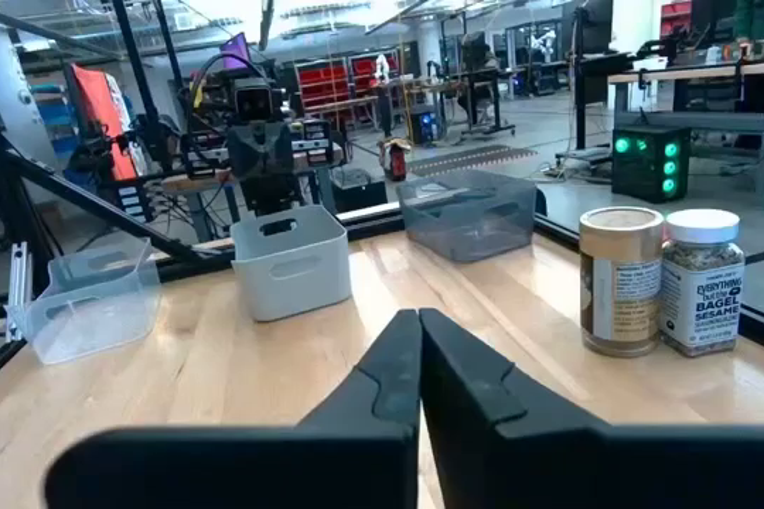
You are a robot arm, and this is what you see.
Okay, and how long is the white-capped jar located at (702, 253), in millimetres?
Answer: About 111mm
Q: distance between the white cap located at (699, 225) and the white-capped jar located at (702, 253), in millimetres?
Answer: About 22mm
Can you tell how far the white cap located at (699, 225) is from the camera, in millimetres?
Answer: About 325mm
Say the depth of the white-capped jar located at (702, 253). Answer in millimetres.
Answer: About 332mm
